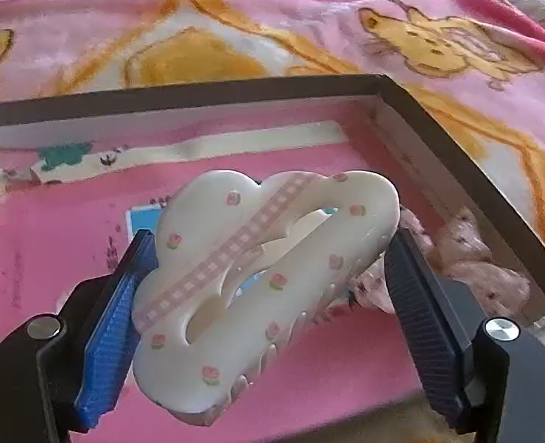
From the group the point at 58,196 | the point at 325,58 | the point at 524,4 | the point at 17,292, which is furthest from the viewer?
the point at 524,4

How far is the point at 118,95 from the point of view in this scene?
27.8 cm

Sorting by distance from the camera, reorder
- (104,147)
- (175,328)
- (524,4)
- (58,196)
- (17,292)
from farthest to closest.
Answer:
(524,4) → (104,147) → (58,196) → (17,292) → (175,328)

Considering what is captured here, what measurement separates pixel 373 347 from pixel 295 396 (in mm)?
46

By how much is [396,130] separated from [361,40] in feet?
0.59

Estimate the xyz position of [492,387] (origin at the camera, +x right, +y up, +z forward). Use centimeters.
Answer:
(3.8, -3.1, 7.0)

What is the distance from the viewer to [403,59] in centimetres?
42.8

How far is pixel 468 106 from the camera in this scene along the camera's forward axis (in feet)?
1.24

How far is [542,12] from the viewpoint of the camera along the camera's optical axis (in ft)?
3.48

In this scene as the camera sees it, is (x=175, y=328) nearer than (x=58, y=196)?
Yes

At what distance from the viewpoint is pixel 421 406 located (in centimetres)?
19.3

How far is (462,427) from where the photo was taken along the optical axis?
0.228 ft

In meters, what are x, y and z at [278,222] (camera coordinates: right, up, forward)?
(0.001, 0.000, 0.106)

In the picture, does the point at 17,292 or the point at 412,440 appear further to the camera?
the point at 17,292

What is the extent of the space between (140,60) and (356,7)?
0.28m

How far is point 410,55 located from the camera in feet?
1.42

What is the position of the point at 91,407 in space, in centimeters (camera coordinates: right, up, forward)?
(-3.1, -3.4, 7.1)

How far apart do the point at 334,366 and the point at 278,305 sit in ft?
0.41

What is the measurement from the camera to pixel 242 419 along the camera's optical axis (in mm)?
183

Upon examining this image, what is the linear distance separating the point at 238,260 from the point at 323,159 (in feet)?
0.72

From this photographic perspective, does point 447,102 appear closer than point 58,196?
No

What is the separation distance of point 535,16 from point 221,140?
1249mm

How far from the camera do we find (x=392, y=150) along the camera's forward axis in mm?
323
